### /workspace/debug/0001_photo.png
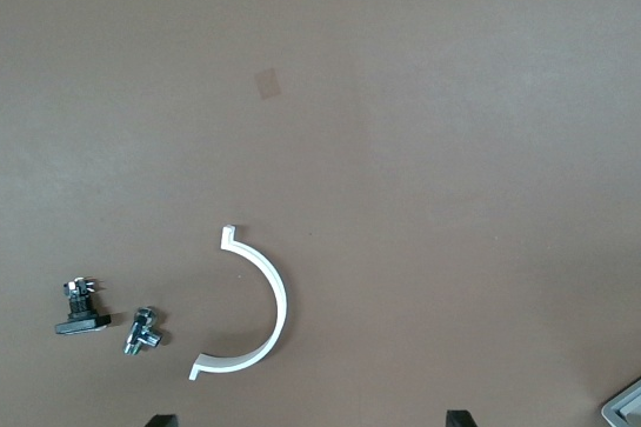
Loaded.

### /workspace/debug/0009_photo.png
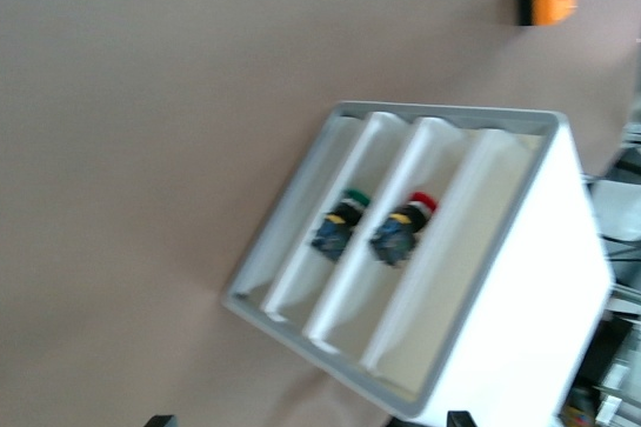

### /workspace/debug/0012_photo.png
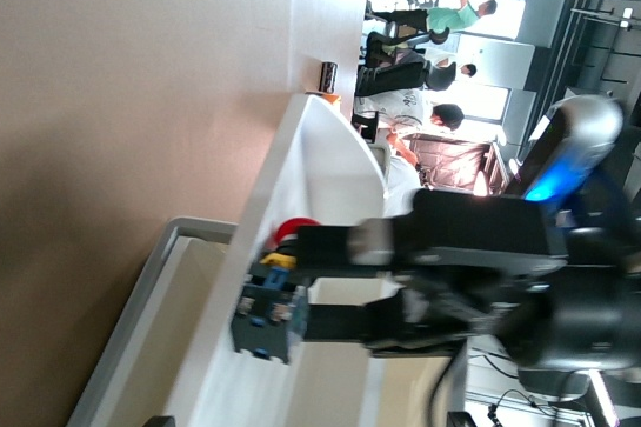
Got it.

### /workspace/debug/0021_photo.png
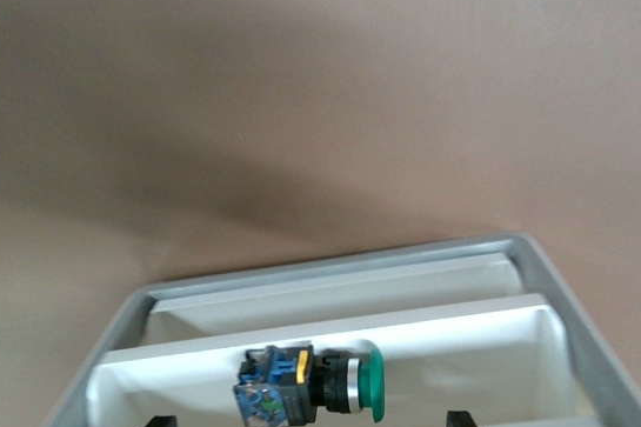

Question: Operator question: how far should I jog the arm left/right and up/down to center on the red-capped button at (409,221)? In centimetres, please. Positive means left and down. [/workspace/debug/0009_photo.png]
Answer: (-7.5, -6.6)

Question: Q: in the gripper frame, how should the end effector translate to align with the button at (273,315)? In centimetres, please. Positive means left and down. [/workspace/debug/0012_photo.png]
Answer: (2.5, -2.5)

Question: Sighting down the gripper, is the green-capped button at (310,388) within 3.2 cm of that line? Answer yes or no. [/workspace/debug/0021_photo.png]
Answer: yes

